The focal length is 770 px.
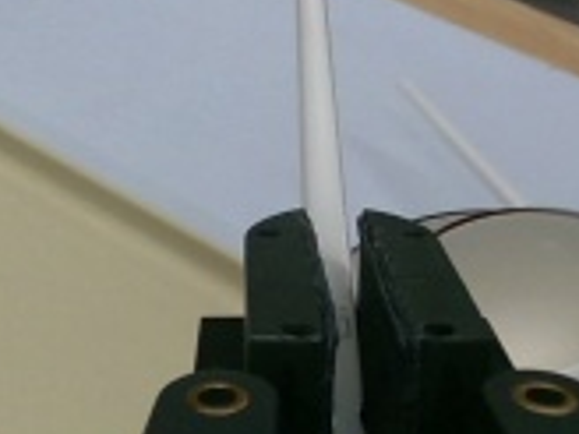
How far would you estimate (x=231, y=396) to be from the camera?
73mm

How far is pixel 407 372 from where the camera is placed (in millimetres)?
78

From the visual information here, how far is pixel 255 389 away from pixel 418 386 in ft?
0.055

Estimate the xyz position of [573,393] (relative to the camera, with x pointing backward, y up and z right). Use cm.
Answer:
(-7.1, -1.6, 2.6)

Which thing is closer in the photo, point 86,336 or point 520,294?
point 520,294

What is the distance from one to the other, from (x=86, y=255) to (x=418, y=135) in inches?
6.39

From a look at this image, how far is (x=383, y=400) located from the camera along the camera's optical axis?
0.281 ft

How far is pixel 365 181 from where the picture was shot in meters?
0.323

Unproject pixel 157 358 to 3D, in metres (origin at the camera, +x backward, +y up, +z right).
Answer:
(-0.242, -0.045, -0.042)

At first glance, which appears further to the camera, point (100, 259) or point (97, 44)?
point (97, 44)

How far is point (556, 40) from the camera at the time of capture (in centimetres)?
46.0

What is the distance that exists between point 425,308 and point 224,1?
34.8 centimetres

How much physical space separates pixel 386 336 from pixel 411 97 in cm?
29.8

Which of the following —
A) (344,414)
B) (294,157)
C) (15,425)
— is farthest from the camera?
(294,157)

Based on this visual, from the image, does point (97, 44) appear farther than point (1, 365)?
Yes

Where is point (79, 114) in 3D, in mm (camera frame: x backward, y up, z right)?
(-324, 43, -89)

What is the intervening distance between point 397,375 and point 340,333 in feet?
0.070

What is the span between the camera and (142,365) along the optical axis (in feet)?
0.788

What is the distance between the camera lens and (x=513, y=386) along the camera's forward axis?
0.073m

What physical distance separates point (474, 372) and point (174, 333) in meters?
0.183

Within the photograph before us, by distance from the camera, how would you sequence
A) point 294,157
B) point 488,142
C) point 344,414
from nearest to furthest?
point 344,414, point 294,157, point 488,142

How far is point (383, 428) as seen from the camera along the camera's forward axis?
8.6 cm

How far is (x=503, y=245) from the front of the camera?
0.213m
